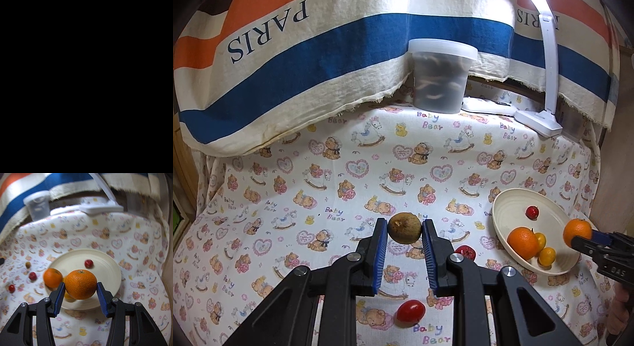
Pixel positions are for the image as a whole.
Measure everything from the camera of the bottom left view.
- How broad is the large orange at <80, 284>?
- 4.6 cm.
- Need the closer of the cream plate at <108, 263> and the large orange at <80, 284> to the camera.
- The large orange.
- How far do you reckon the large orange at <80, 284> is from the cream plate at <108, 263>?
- 14.5 cm.
